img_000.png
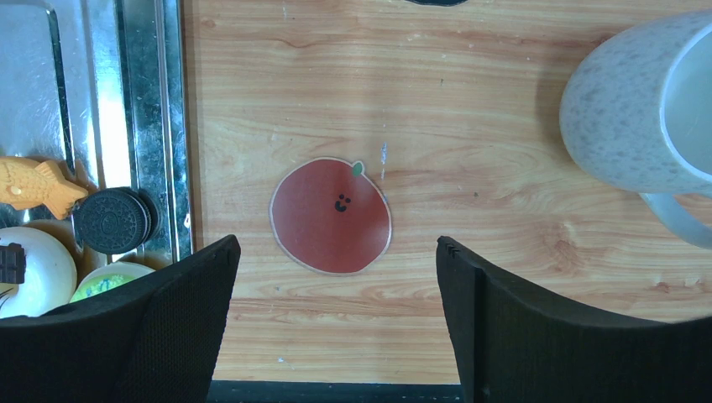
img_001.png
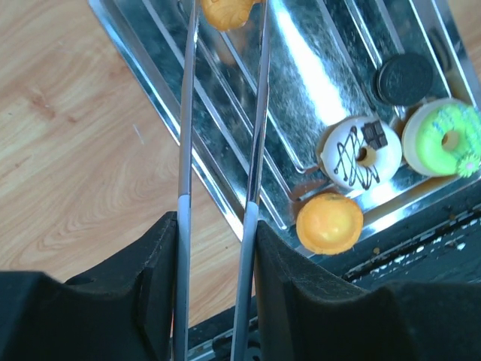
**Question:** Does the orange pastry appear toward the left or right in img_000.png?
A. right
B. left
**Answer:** B

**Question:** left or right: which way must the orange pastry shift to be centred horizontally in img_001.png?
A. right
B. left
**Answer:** B

